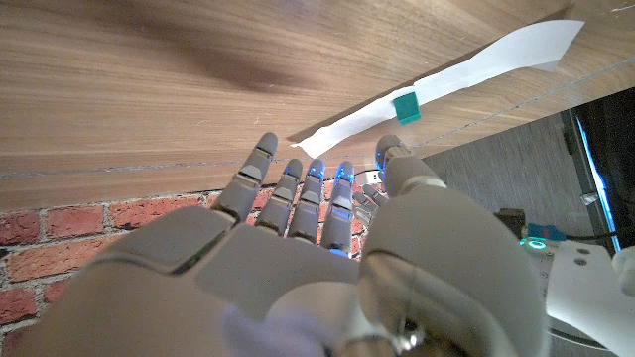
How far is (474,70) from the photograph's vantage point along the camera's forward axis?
241 millimetres

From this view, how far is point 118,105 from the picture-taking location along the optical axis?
185mm

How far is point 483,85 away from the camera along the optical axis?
28.7 centimetres

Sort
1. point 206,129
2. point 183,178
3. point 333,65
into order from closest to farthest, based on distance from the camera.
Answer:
point 333,65, point 206,129, point 183,178

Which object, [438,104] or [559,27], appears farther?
[438,104]

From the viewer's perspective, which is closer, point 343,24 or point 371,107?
point 343,24

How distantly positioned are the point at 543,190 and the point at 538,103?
146.3cm

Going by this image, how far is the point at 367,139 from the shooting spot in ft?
1.417

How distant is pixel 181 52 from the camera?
14.3cm

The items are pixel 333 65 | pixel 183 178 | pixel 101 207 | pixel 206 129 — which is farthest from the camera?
pixel 101 207

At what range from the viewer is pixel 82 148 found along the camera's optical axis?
0.244m

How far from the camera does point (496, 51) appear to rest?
0.210 metres

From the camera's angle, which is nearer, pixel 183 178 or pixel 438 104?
pixel 438 104

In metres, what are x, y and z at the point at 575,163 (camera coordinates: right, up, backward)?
(1.542, 0.130, -1.336)

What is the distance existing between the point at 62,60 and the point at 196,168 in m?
0.273

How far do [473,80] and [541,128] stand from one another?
169.2 centimetres

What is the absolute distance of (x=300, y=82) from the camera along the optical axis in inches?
7.97

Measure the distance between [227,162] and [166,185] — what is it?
18.1 centimetres

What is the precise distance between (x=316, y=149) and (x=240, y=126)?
15.1cm

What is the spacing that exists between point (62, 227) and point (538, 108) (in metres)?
1.030

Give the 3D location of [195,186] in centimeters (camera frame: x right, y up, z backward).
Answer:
(-30.3, -0.2, -53.3)

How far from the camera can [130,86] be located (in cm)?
16.6

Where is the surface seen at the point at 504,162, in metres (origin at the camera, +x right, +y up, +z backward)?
(1.273, 0.155, -1.533)
